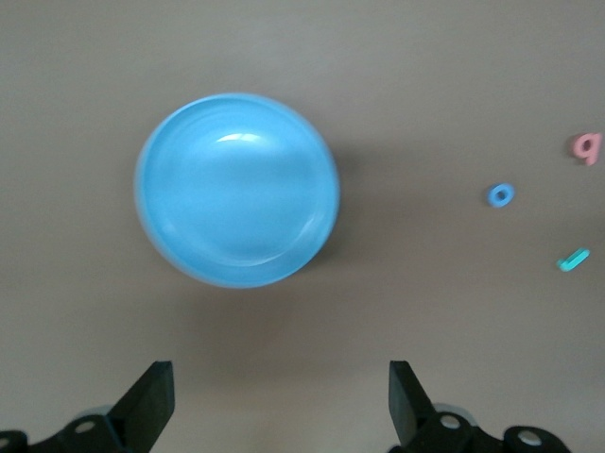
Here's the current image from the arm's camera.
Input: After a 50cm push forward along its pointing axis, is the end effector still shy of the blue plate at column 237, row 189? Write 1 for yes and 0 for no.
Output: 0
Input: Compute the up-down displacement of the blue plate at column 237, row 189 from the gripper's pointing axis in the gripper's own frame.
Output: Up 8.6cm
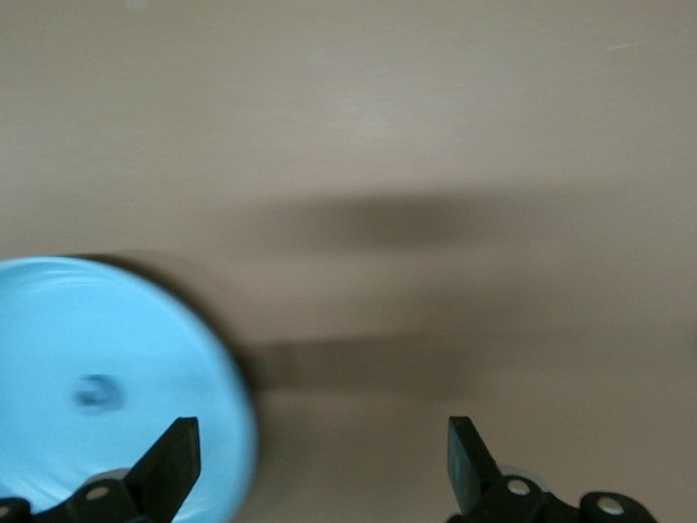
Input: After a 4cm push forward along its pointing axis, is the end effector still shy of the blue plate at column 88, row 361? Write 1 for yes and 0 for no.
Output: 1
